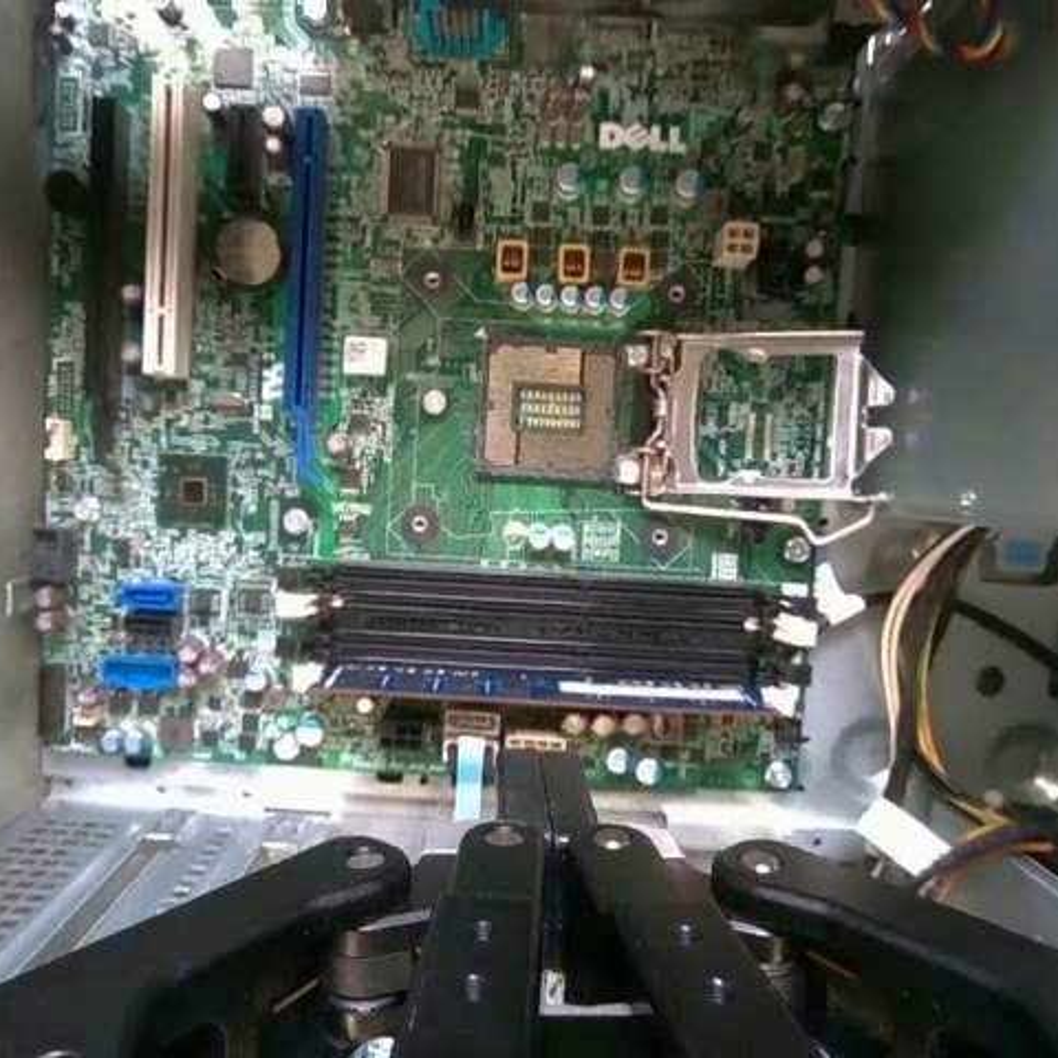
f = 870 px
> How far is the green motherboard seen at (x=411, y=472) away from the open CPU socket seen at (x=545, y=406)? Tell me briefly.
About 4.6 cm.
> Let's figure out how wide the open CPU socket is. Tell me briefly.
Something like 4.1 cm.
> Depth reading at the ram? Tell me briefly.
Around 26.0 cm.
